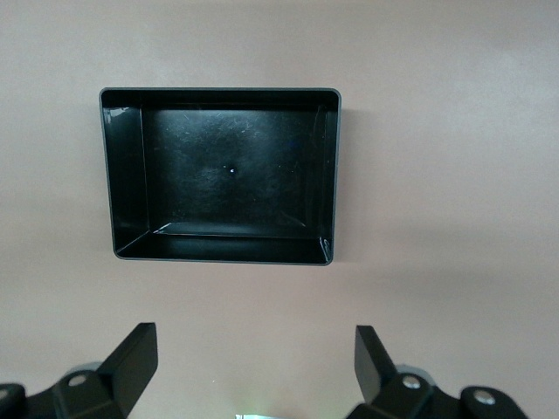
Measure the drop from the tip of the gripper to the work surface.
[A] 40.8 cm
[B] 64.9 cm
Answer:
A
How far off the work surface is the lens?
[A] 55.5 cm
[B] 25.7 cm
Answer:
A
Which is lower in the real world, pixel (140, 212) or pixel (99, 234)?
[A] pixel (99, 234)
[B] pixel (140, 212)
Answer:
A
